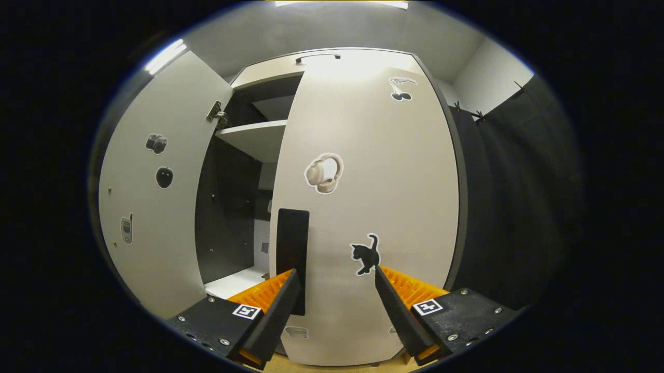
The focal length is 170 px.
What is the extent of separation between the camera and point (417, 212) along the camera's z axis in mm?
192

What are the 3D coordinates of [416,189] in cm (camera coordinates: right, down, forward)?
(11.0, -0.2, 19.7)

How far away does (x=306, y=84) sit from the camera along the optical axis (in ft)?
0.866

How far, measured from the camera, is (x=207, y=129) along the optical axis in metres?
0.286

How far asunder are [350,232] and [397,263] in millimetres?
78

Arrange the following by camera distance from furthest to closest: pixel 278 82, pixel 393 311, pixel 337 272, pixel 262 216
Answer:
pixel 262 216 > pixel 278 82 > pixel 337 272 > pixel 393 311

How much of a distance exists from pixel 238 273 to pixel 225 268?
0.063 metres

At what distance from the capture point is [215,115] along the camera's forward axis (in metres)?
0.295

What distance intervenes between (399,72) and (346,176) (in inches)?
11.68

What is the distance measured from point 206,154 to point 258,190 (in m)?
0.296

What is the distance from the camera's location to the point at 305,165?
8.76 inches

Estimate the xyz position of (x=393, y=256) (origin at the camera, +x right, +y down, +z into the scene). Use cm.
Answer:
(7.7, 9.4, 18.4)

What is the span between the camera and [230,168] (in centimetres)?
41.6

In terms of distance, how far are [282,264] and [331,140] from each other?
19.6 centimetres

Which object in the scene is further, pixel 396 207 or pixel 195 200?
pixel 195 200

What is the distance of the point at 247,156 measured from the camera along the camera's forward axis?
19.35 inches

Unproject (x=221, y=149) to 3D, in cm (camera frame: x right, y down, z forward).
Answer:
(-30.1, -12.4, 36.0)

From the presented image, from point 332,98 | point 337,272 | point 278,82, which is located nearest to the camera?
point 337,272

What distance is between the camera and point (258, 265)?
0.538 meters

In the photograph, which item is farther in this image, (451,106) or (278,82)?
(451,106)

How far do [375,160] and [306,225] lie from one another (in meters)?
0.128

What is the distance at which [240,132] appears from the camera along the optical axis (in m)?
0.328

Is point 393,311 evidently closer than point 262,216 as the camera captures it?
Yes
